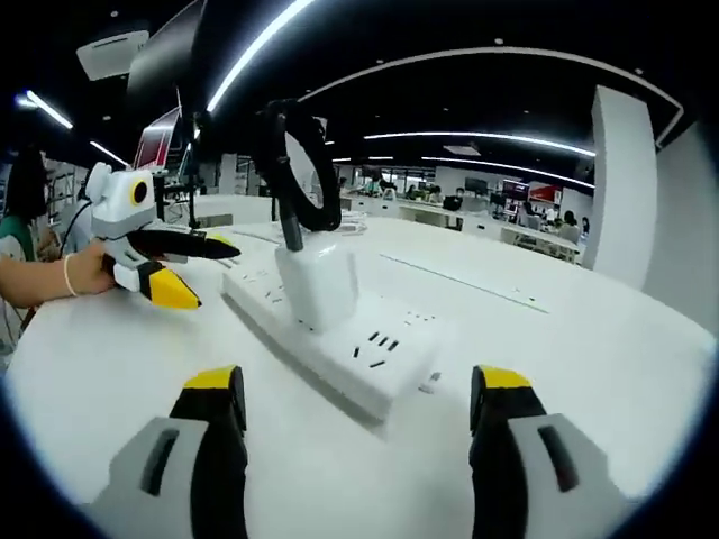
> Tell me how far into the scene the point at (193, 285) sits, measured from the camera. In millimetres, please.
About 237 mm
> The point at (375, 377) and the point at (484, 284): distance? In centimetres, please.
About 27.8 cm
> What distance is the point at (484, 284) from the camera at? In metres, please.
About 0.320 m
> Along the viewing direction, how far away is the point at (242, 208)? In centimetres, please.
About 189.9 cm
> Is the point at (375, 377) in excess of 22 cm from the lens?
No
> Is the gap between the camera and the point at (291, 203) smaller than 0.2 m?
Yes
